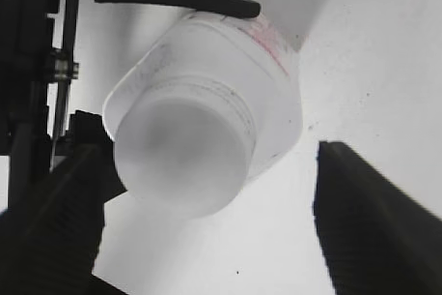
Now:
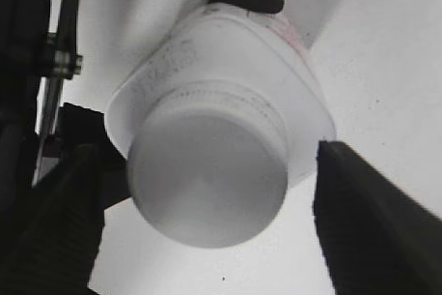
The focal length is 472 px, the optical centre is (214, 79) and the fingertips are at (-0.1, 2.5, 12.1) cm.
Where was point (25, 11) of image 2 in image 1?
[28, 29]
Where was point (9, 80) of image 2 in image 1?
[17, 86]
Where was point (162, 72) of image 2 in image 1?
[145, 73]
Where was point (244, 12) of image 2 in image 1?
[220, 17]
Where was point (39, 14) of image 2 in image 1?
[40, 30]
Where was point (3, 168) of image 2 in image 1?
[19, 164]
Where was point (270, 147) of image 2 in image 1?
[231, 128]
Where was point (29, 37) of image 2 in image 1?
[33, 50]
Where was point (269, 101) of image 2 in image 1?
[234, 90]
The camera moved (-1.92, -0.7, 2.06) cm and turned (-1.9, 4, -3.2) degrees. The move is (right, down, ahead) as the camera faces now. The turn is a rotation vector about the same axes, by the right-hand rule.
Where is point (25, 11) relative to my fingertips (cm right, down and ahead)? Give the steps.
In image 1: (28, 29)
Lens distortion: small
With the camera's turn undone = (28, 29) rotated by (1.9, -4, 3.2) degrees = (-8, 0)
Parallax in x = -8 - 25 = -33 px
Pixels from centre = -8 - 214 = -222 px
Depth = (focal length · move right - pixels from centre · move ahead) / parallax = (472 · (-1.92) - (-222) · 2.06) / (-33) = (-906.24 - (-457.32)) / (-33) = -448.92 / (-33) = 13.6 cm
Right of the camera = (x - centre x) · depth / focal length = (25 - 214) · 13.6 / 472 = -5.4 cm
Down from the camera = (y - centre y) · depth / focal length = (11 - 79) · 13.6 / 472 = -2.0 cm
Offset = (right, down, depth) - fingertips = (-5.4, -2.0, 13.6) - (-0.1, 2.5, 12.1) = (-5.3, -4.5, 1.5) cm
Between the fingers? no
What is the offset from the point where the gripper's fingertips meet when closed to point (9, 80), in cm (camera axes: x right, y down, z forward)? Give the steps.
In image 1: (17, 86)
Lens distortion: small
With the camera's turn undone = (17, 86) rotated by (1.9, -4, 3.2) degrees = (-23, 58)
Parallax in x = -23 - 9 = -32 px
Pixels from centre = -23 - 214 = -237 px
Depth = (focal length · move right - pixels from centre · move ahead) / parallax = (472 · (-1.92) - (-237) · 2.06) / (-32) = (-906.24 - (-488.22)) / (-32) = -418.02 / (-32) = 13.1 cm
Right of the camera = (x - centre x) · depth / focal length = (9 - 214) · 13.1 / 472 = -5.7 cm
Down from the camera = (y - centre y) · depth / focal length = (80 - 79) · 13.1 / 472 = 0.0 cm
Offset = (right, down, depth) - fingertips = (-5.7, 0.0, 13.1) - (-0.1, 2.5, 12.1) = (-5.6, -2.5, 1.0) cm
Between the fingers? no
